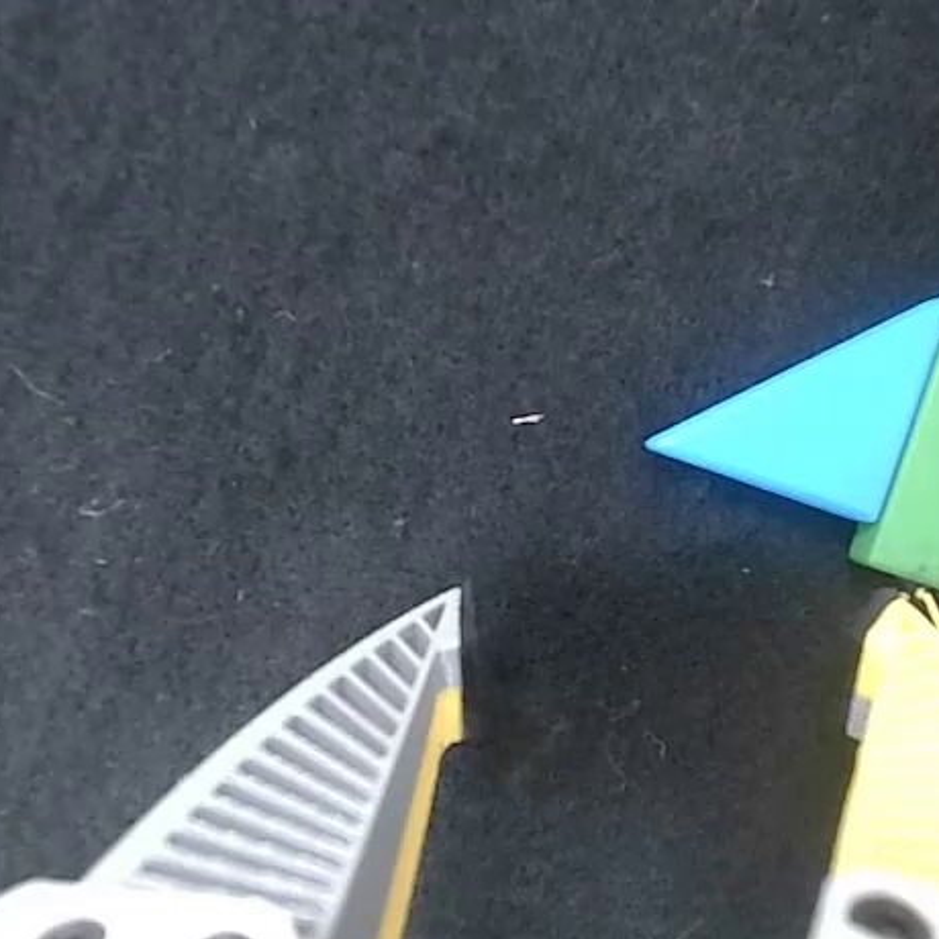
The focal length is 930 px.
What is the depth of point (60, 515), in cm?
13.2
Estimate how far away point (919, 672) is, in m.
0.112
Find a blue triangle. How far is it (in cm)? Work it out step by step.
Position in the image: (817, 433)
Opposite edges: (796, 366), (872, 520)
Size in the image = √((872 - 796)² + (520 - 366)²) = 172 px
Actual size ≈ 2.4 cm
Distance from the camera = focal length × actual size / size in the image = 930 × 2.4 / 172 = 13.0 cm
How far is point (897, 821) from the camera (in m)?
0.089
